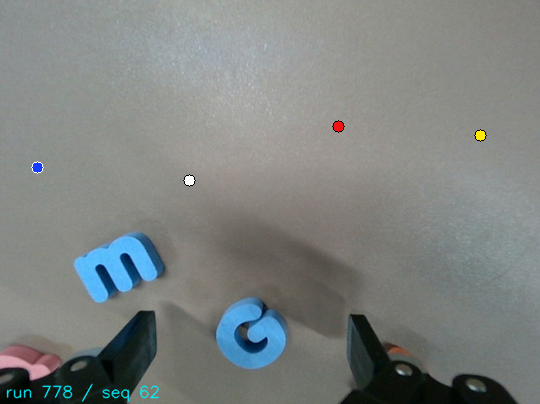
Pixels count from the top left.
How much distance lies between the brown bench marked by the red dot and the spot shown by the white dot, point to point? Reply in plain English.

The direct distance between the brown bench marked by the red dot and the spot shown by the white dot works out to 0.070 m.

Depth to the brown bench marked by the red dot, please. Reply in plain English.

The depth of the brown bench marked by the red dot is 0.140 m.

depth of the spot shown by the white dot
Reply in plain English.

The range from the camera to the spot shown by the white dot is 0.149 m.

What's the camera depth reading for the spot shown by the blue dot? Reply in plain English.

From where the picture was taken, the spot shown by the blue dot is about 0.153 m away.

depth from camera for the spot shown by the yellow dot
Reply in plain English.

From where the picture was taken, the spot shown by the yellow dot is about 0.136 m away.

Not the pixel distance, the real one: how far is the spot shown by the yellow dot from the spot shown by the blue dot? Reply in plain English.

Going straight from the spot shown by the yellow dot to the spot shown by the blue dot covers 0.199 m.

